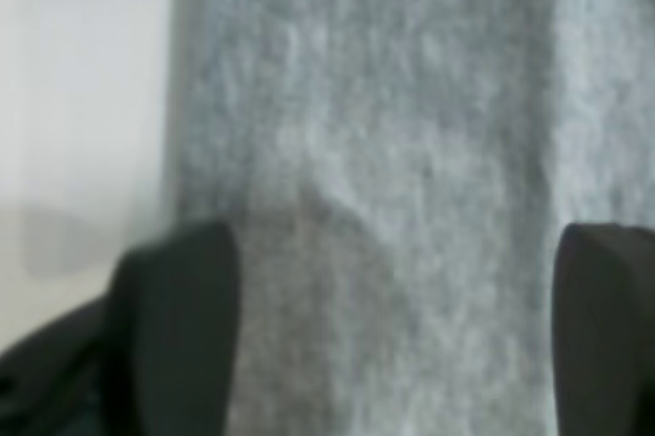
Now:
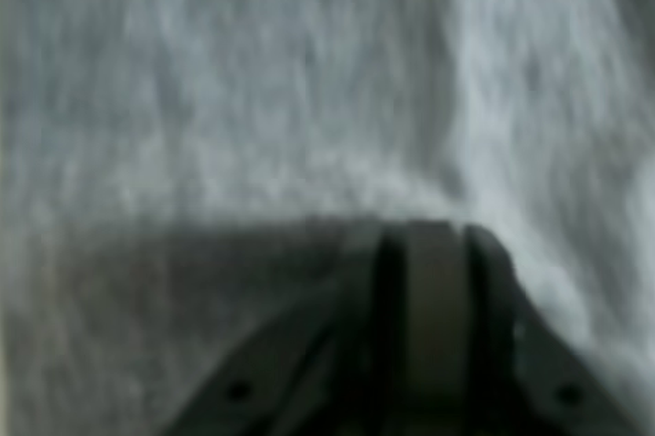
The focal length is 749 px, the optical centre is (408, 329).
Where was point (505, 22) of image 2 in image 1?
[595, 155]
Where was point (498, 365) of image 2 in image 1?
on the gripper
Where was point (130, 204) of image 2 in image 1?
[273, 296]
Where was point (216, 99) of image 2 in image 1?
[349, 209]
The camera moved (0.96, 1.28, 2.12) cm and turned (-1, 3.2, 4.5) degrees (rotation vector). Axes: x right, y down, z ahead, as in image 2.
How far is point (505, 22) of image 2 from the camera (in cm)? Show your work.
In image 1: (595, 155)
Lens distortion: small
Without the rotation = (595, 155) rotated by (1, -3.2, -4.5) degrees = (537, 131)
Disparity in y = 131 - 22 = 109 px
Pixels from centre = 131 - 329 = -198 px
Depth = (focal length · move down - pixels from centre · move ahead) / disparity = (749 · 1.28 - (-198) · 2.12) / 109 = (958.72 - (-419.76)) / 109 = 1378.48 / 109 = 12.6 cm
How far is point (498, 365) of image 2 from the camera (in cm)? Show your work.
In image 1: it moves with the camera, so can't triangulate
Estimated depth ≈ 9.0 cm
